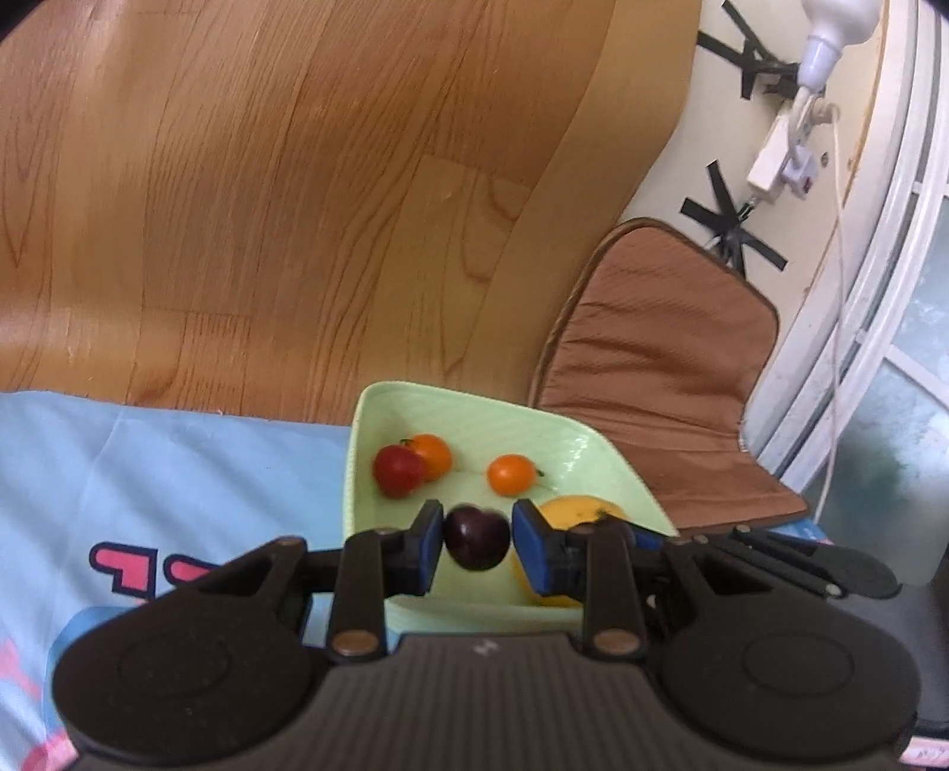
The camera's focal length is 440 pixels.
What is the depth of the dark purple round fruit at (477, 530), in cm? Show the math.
Physical size ≈ 2.3 cm
Endpoints: (477, 507), (477, 572)
Size in the image = 572 - 507 = 65 px
Depth = focal length × physical size / size in the image = 440 × 2.3 / 65 = 15.6 cm
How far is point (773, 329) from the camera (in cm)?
52.8
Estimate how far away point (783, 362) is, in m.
0.575
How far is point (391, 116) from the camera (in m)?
0.236
